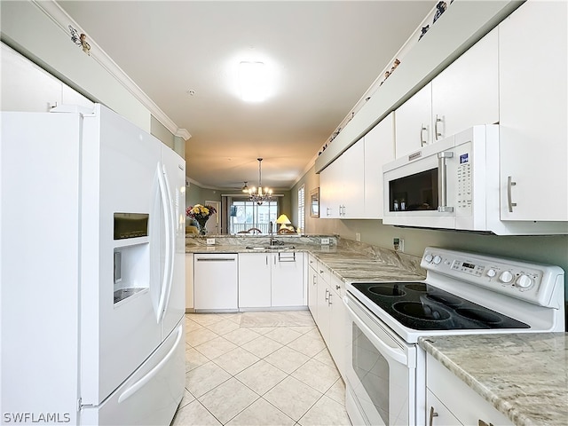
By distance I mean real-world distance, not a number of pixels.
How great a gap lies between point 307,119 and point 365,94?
916 millimetres

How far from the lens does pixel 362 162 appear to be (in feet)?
7.43

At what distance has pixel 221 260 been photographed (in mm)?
3658

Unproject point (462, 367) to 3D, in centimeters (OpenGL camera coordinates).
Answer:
(52, -45, -76)

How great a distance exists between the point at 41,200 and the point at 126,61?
1808 mm

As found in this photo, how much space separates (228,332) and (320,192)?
2.30m

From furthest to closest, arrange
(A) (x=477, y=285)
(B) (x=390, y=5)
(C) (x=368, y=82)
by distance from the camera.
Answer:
(C) (x=368, y=82), (B) (x=390, y=5), (A) (x=477, y=285)

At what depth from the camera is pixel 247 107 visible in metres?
3.11

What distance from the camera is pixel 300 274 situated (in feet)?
12.3

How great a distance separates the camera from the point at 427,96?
139cm

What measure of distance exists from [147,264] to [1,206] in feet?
1.80

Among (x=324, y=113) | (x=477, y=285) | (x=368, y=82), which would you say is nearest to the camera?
(x=477, y=285)

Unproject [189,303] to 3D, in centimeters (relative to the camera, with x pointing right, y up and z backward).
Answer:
(-130, -125, -365)

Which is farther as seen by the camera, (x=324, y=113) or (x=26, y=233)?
(x=324, y=113)

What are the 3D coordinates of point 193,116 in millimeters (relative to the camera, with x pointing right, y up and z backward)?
(-1149, 1228, -3383)

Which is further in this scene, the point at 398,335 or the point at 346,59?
the point at 346,59

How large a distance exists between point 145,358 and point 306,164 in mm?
5705

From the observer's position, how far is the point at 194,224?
6.36 meters

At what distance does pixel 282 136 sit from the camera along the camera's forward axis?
4.26 metres

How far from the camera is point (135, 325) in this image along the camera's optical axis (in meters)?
1.16

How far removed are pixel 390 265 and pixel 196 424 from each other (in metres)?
1.89

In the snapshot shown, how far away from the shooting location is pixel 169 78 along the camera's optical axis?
2449 mm

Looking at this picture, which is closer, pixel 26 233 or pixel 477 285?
pixel 26 233
